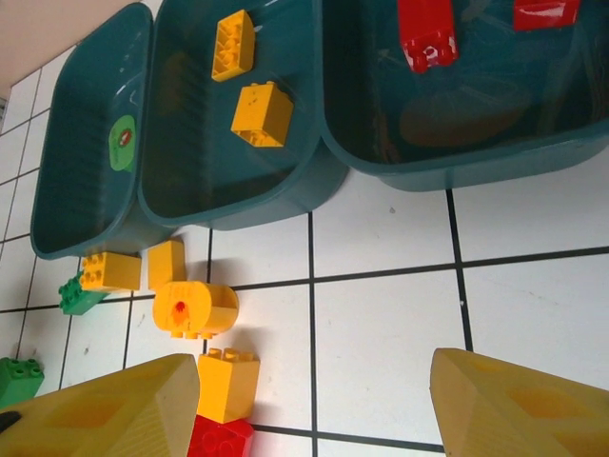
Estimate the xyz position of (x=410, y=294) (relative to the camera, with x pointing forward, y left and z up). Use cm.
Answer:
(23.3, -6.6, -3.9)

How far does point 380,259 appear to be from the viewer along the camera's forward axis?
248 mm

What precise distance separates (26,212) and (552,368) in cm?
61.8

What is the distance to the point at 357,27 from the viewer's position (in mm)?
278

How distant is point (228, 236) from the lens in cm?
32.0

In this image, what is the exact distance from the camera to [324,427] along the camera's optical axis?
24.0 cm

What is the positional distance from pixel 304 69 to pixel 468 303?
0.743 ft

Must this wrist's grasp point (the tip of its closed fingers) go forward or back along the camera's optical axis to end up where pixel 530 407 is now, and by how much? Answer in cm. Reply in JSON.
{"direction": "back", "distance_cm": 2.4}

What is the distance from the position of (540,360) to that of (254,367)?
0.178m

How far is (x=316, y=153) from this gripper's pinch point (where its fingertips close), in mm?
147

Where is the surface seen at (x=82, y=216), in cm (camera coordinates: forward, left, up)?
(40.1, 23.8, 1.7)

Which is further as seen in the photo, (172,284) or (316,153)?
(172,284)

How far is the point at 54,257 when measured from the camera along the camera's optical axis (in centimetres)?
33.1

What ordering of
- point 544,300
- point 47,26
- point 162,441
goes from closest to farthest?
1. point 162,441
2. point 544,300
3. point 47,26

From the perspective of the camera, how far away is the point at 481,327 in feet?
0.687

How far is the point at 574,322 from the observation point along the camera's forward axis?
0.189 m

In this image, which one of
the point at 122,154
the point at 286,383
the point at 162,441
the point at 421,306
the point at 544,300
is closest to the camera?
the point at 162,441

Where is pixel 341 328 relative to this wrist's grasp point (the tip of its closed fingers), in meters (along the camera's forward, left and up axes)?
(0.157, -0.023, -0.030)

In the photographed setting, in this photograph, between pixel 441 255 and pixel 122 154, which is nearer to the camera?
pixel 441 255

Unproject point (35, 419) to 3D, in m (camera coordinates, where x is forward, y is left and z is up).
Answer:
(0.062, 0.045, -0.031)

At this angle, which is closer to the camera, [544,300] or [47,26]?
[544,300]

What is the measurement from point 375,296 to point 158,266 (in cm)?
19.8

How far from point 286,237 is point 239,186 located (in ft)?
0.226

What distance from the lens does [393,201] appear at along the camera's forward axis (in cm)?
25.3

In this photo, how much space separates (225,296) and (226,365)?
0.059 m

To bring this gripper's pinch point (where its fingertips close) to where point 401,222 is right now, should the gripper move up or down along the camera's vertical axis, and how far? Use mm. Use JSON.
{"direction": "up", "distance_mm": 41}

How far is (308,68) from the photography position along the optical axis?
31.5 cm
